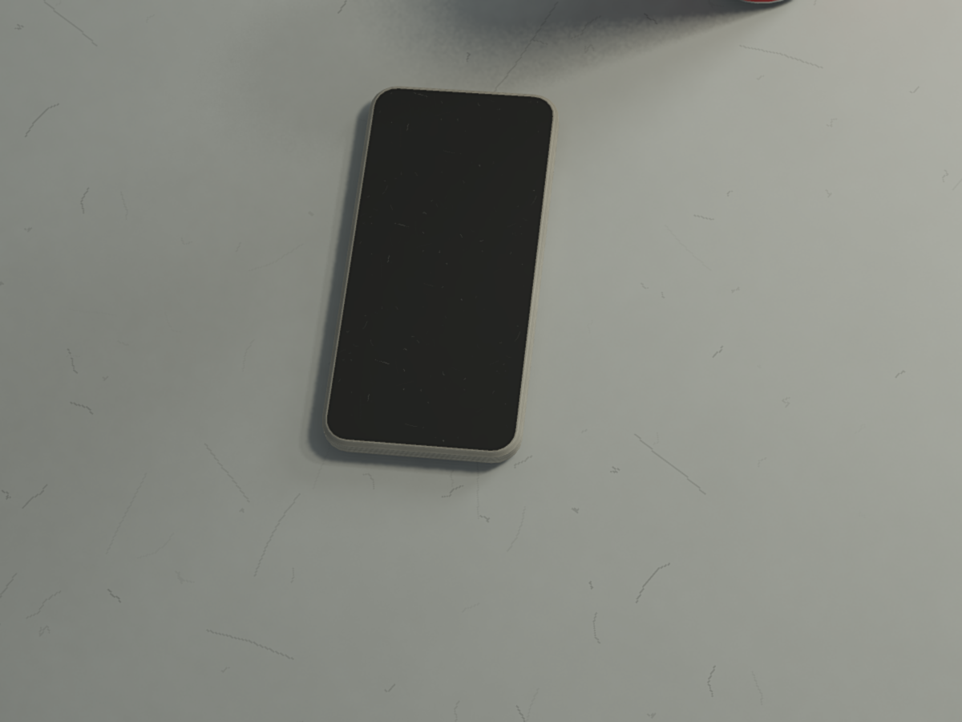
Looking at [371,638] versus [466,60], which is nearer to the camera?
[371,638]

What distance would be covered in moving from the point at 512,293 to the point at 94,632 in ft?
0.626

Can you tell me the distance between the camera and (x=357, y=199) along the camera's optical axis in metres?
0.938

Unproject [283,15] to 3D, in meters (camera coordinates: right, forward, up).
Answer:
(-0.077, 0.984, 0.134)

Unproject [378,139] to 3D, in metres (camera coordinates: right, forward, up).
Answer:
(-0.038, 0.948, 0.083)

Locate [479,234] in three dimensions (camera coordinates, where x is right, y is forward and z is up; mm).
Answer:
(0, 928, 46)

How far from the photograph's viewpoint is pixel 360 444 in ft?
2.943

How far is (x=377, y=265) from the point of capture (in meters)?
0.925

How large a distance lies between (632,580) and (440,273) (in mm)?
135

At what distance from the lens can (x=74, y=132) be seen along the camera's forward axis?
38.13 inches

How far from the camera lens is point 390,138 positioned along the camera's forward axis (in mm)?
948

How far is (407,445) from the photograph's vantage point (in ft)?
2.936

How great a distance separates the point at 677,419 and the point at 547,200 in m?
0.097

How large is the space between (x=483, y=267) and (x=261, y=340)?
0.085 m

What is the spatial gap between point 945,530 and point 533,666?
0.491 feet

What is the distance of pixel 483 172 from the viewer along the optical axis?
93.9 centimetres

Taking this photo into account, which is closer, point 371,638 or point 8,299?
point 371,638

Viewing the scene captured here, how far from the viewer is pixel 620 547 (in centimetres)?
88.1

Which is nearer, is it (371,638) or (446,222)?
(371,638)

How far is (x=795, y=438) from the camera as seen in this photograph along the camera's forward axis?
0.894 metres

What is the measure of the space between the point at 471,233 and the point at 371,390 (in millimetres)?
71
